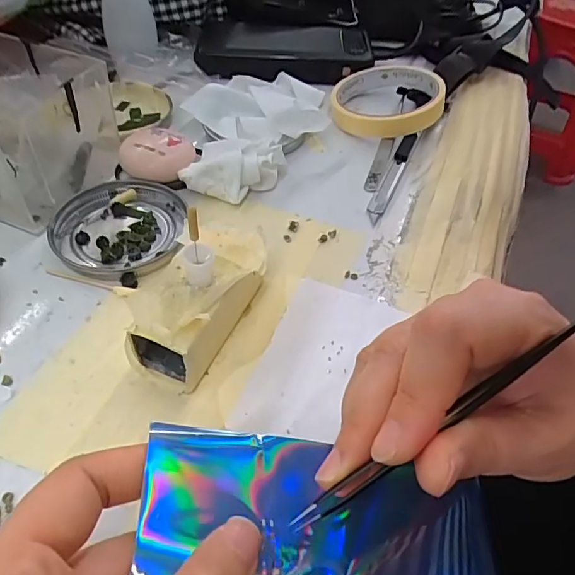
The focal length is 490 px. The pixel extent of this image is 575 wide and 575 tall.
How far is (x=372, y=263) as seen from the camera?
0.290m

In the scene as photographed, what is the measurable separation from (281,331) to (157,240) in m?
0.099

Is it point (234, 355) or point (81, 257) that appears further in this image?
point (81, 257)

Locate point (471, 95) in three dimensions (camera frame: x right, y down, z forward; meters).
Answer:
(0.161, -0.168, 0.428)

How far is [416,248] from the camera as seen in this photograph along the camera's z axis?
0.983 feet

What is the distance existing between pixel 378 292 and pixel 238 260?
8.5cm

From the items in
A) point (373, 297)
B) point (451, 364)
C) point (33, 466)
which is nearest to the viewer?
point (451, 364)

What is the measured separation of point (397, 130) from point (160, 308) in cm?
24.1

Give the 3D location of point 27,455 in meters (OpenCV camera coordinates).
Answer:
(-0.108, 0.070, 0.203)

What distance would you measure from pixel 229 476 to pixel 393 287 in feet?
0.493

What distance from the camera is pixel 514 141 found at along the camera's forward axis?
0.384 m

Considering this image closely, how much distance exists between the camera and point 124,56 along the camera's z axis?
1.410 ft

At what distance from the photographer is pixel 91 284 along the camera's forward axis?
26.7cm

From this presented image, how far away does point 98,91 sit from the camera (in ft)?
0.987

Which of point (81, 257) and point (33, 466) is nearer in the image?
point (33, 466)

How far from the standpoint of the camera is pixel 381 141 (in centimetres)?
36.7

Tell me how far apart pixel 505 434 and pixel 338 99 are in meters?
0.317

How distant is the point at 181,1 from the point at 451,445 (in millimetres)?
439

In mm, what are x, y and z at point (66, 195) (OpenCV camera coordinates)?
(-140, -58, 310)

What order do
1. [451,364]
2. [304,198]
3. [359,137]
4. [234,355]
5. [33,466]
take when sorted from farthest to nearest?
[359,137]
[304,198]
[234,355]
[33,466]
[451,364]

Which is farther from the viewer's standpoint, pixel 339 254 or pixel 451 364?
pixel 339 254

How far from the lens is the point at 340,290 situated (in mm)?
274

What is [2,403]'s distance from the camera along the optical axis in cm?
21.8
